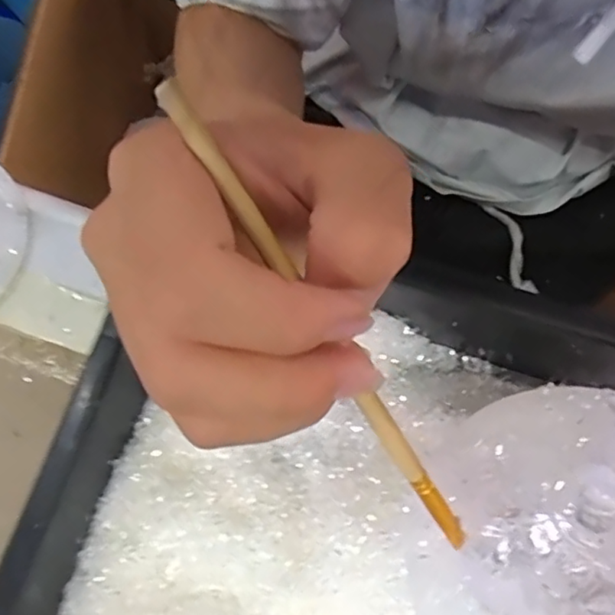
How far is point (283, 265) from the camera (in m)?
0.153
